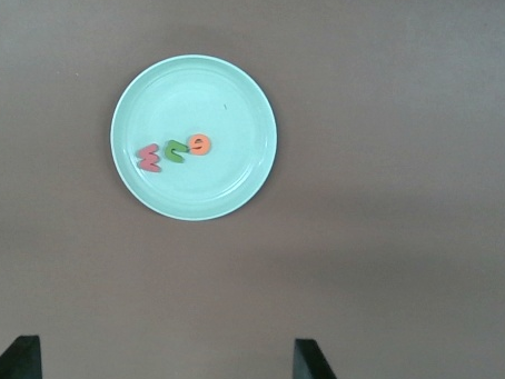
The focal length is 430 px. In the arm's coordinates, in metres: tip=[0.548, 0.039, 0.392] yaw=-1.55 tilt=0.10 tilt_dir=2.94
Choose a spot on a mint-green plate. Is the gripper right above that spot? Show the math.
Mint-green plate: pixel (186, 96)
Spot straight below the gripper: (194, 174)
Error right in the image ≈ -0.008 m
Error up in the image ≈ 0.097 m
Image right, in the arm's axes = (cos(yaw), sin(yaw)) = (cos(-1.55), sin(-1.55)) = (0.021, -1.000)
Image up, in the arm's axes = (-sin(yaw), cos(yaw)) = (1.000, 0.021)
Move = error right × image right + error up × image up = -0.008 × (0.021, -1.000) + 0.097 × (1.000, 0.021) = (0.097, 0.010) m
New position = tip + move = (0.548, 0.039) + (0.097, 0.010) = (0.645, 0.049) m
Distance to move = √(0.097² + 0.010²) = 0.098 m
Lined up (within 0.02 m)? 0.098 ≥ 0.02, so no
